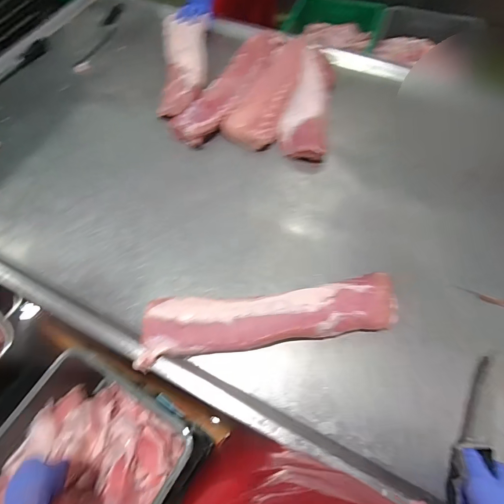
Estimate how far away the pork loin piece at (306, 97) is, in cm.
95.8
